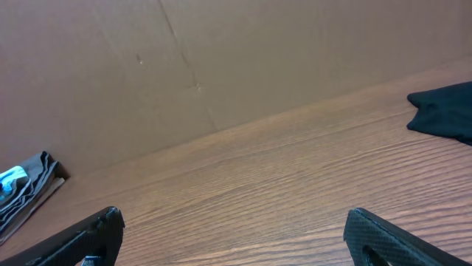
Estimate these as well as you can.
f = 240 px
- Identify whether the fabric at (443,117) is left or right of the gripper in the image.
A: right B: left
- A
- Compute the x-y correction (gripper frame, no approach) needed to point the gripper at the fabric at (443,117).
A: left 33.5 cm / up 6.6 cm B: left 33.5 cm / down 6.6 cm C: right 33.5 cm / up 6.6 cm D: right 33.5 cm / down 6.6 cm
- D
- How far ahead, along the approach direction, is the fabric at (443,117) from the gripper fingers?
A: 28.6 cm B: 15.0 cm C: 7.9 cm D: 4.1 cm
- A
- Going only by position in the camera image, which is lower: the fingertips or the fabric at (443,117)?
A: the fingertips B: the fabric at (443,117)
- A
